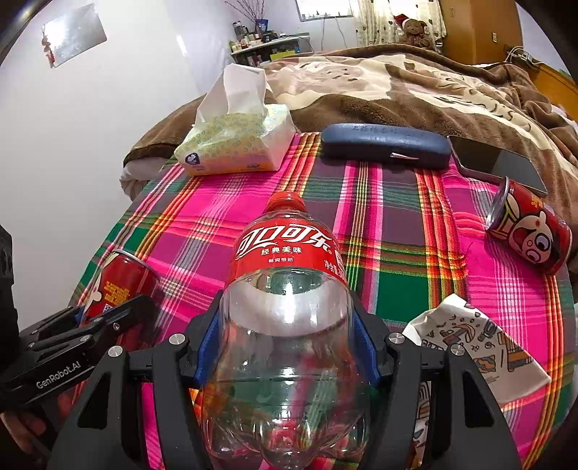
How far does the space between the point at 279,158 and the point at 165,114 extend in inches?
57.77

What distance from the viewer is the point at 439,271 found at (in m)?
0.127

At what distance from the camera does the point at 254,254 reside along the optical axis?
0.097 meters

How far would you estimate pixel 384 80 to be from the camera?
565 mm

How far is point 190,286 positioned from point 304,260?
12.3cm

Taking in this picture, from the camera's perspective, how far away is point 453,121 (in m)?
0.289

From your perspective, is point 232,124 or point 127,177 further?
point 127,177

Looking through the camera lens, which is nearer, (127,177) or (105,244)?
(105,244)

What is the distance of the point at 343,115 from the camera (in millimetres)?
365

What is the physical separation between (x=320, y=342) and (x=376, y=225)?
12.1 cm

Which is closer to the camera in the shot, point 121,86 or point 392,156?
point 392,156

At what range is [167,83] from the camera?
1.117 meters

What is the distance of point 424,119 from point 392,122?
77mm

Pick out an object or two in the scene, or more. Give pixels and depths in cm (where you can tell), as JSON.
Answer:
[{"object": "held can", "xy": [116, 286], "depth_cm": 12.7}, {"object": "empty clear cola bottle", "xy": [285, 318]}, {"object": "black phone", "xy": [495, 163]}, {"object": "brown blanket", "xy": [397, 83], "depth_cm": 54.3}, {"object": "crumpled printed paper wrapper", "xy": [477, 344]}, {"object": "dark blue glasses case", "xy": [385, 145]}]

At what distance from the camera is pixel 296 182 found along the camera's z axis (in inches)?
8.70

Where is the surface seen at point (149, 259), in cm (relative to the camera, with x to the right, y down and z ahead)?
(-14.0, 2.0, 20.4)

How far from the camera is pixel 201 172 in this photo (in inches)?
10.64

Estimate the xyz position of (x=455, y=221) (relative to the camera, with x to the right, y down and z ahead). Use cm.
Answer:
(14.5, -1.6, 14.6)
